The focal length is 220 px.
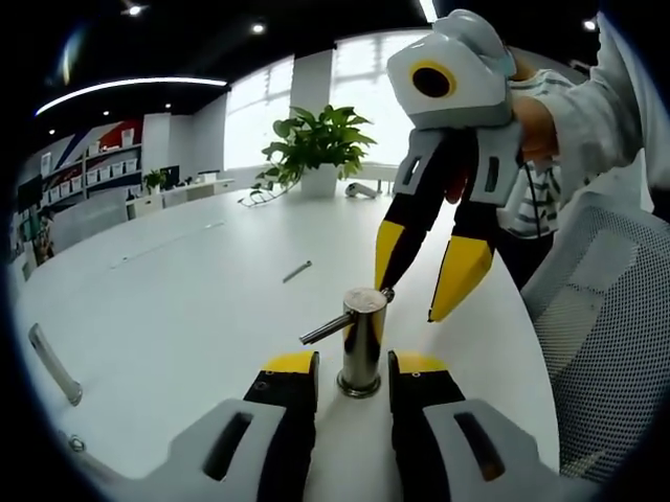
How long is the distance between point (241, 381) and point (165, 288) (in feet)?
0.574

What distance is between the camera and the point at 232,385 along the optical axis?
0.348ft

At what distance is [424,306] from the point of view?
19.7cm

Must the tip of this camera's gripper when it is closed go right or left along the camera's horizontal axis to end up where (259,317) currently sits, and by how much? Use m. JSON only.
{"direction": "left", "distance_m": 0.082}

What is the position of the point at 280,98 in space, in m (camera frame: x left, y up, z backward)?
(1.059, 2.349, -2.598)

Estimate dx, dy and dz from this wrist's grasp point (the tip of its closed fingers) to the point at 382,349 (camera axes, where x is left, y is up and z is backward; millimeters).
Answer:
(-20, -10, -32)

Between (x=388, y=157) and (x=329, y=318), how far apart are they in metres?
2.422

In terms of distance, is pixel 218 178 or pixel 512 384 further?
pixel 218 178

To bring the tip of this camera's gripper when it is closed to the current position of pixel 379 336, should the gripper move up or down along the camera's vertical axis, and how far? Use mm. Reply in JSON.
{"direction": "up", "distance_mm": 21}

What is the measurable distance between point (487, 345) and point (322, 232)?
12.65 inches

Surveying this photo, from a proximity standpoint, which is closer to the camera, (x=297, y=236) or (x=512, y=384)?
(x=512, y=384)

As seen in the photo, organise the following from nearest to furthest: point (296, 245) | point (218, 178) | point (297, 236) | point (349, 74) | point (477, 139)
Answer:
point (477, 139) → point (296, 245) → point (297, 236) → point (349, 74) → point (218, 178)

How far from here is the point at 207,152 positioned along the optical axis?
353.4 cm

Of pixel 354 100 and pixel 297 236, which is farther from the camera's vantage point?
pixel 354 100

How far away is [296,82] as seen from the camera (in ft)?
7.614

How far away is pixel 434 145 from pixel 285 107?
3.392 meters

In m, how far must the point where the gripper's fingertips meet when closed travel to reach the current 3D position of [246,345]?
0.084

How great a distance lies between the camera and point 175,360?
0.110m

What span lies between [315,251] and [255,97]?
12.810 feet

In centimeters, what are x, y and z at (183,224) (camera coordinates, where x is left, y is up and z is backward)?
(44.1, 8.1, -45.9)

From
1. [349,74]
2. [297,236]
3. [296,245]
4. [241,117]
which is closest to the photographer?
[296,245]

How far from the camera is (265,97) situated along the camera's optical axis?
269.1 centimetres

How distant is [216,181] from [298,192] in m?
2.594

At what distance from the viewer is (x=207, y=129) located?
3361 mm

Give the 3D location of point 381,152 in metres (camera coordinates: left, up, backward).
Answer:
(-0.350, 1.155, -2.283)

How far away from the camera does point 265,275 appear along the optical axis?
241mm

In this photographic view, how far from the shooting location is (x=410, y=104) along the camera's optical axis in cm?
12.1
